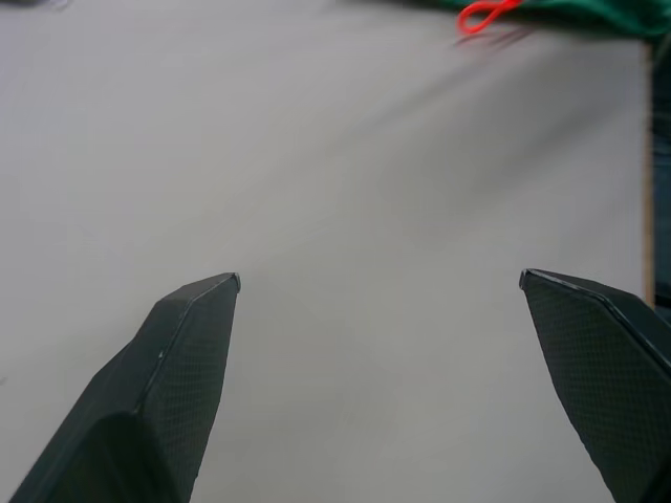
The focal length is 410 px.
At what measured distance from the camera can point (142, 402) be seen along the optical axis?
2.17 inches

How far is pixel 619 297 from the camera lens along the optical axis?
7.2 centimetres

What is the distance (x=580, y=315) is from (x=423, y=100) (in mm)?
255

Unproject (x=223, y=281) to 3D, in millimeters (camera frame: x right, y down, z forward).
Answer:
(-24, 7, 90)

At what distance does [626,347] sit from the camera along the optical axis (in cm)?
6.5

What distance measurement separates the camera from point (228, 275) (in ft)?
0.316

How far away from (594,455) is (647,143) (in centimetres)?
25.6

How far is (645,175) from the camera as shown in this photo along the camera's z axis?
237 millimetres

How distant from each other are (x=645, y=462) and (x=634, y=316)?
0.072 feet

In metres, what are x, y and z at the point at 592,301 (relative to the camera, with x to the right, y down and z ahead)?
(0.046, 0.009, 0.073)

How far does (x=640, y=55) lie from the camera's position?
314 mm

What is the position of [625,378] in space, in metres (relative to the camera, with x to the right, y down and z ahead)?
(0.046, 0.020, 0.065)

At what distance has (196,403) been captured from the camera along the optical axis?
0.070m

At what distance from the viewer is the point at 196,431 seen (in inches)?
2.75

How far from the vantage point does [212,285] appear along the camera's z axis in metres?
0.085
